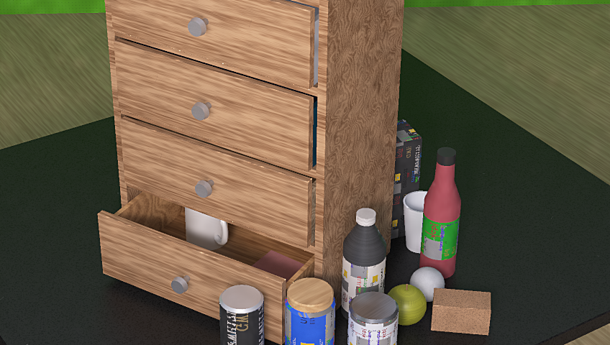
Can the hand, opened 0.1m, get around the bottle at (441, 217)? (Y/N)
Answer:
Y.
Kindly provide the distance between the ball at (427, 281) and the box at (461, 311).
Answer:
0.08m.
The jar at (309, 313) and the bottle at (441, 217): distance?
Answer:
0.32m.
I'm curious how wide the box at (461, 311) is.
Answer:
0.09m.
